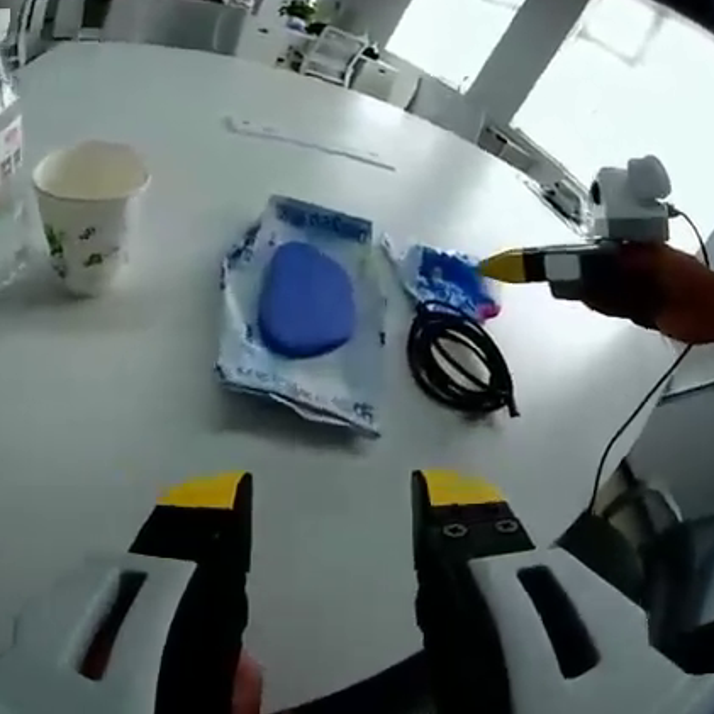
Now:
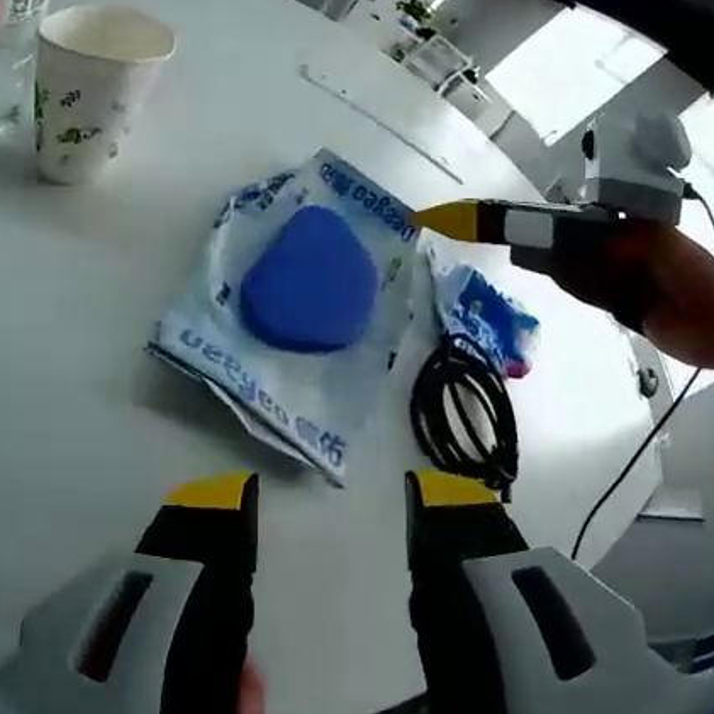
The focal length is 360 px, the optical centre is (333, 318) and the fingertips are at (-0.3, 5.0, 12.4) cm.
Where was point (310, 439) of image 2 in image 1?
[346, 410]
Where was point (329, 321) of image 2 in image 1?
[328, 325]
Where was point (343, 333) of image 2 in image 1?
[341, 330]
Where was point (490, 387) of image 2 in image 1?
[471, 333]
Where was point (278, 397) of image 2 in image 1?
[314, 390]
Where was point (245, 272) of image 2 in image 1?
[256, 312]
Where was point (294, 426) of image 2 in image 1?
[332, 405]
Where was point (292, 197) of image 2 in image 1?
[266, 244]
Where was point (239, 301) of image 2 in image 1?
[260, 334]
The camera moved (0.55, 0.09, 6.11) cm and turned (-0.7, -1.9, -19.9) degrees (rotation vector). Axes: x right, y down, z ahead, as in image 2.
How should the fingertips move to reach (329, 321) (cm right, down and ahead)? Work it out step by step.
Same point in image 1: (328, 325)
Lens distortion: small
With the camera's turn undone = (328, 325) rotated by (0.7, 1.9, 19.9) degrees = (338, 321)
Shift in x = 338 - 329 = 9 px, too small to triangulate
Depth by eye ≈ 18.7 cm
Right of the camera = (x - centre x) × depth / focal length = (329 - 333) × 18.7 / 360 = -0.2 cm
Down from the camera = (y - centre y) × depth / focal length = (321 - 318) × 18.7 / 360 = 0.2 cm
Offset = (right, down, depth) - fingertips = (-0.2, 0.2, 18.7) - (-0.3, 5.0, 12.4) = (0.1, -4.8, 6.3) cm
Between the fingers? no
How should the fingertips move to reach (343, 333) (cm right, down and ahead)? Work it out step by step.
Same point in image 1: (341, 330)
Lens distortion: small
With the camera's turn undone = (341, 330) rotated by (0.7, 1.9, 19.9) degrees = (349, 330)
Shift in x = 349 - 343 = 6 px, too small to triangulate
Depth by eye ≈ 18.9 cm
Right of the camera = (x - centre x) × depth / focal length = (343 - 333) × 18.9 / 360 = 0.5 cm
Down from the camera = (y - centre y) × depth / focal length = (333 - 318) × 18.9 / 360 = 0.8 cm
Offset = (right, down, depth) - fingertips = (0.5, 0.8, 18.9) - (-0.3, 5.0, 12.4) = (0.8, -4.2, 6.5) cm
Between the fingers? no
